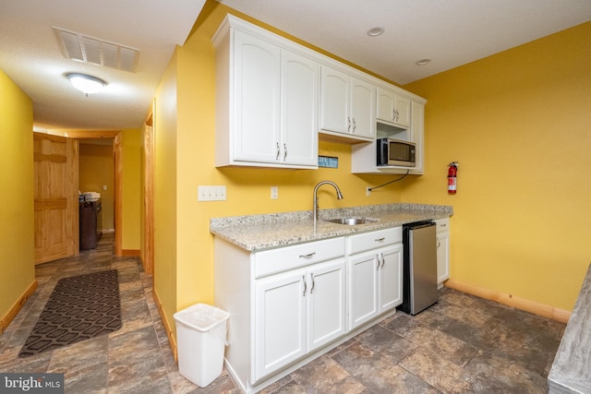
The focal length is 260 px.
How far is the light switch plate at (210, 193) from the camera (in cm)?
198.1
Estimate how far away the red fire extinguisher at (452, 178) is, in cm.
307.0
